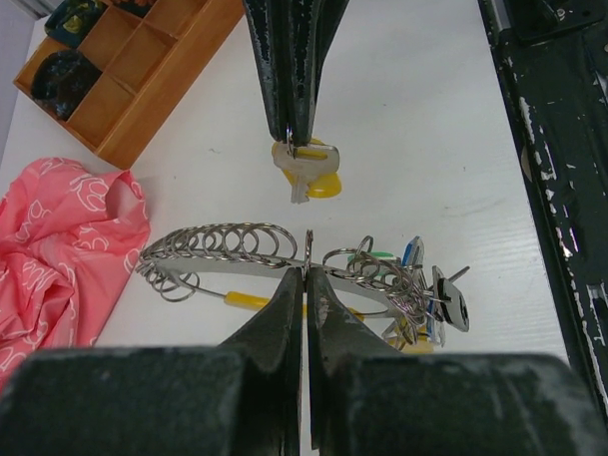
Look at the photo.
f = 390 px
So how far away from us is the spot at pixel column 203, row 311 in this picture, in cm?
It's roughly 39.8 centimeters from the lens.
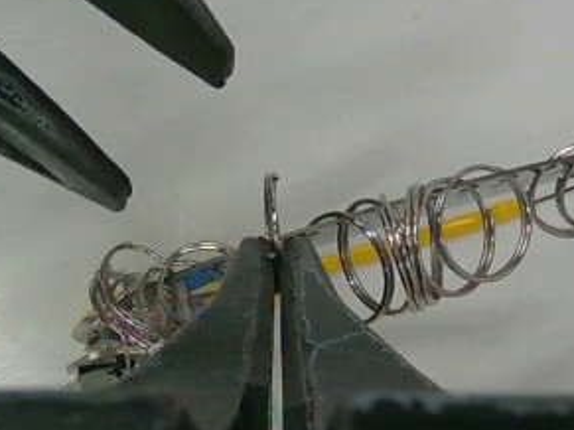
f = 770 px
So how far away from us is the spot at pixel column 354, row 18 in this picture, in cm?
It's roughly 32.6 centimeters from the lens.
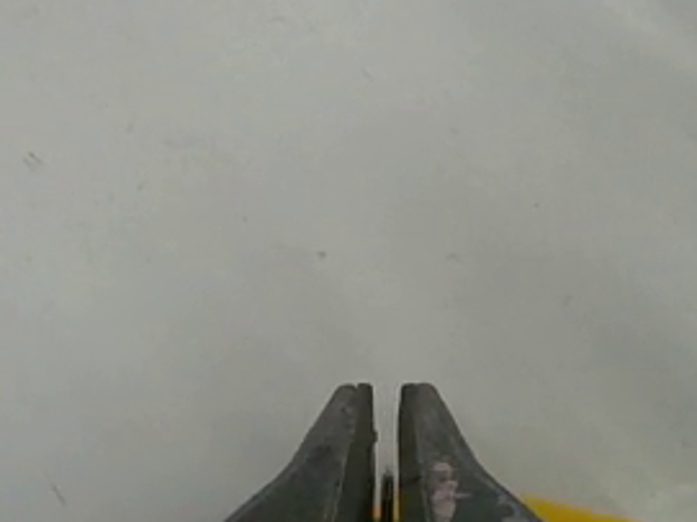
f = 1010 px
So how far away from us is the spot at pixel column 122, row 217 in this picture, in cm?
It's roughly 19.7 centimeters from the lens.
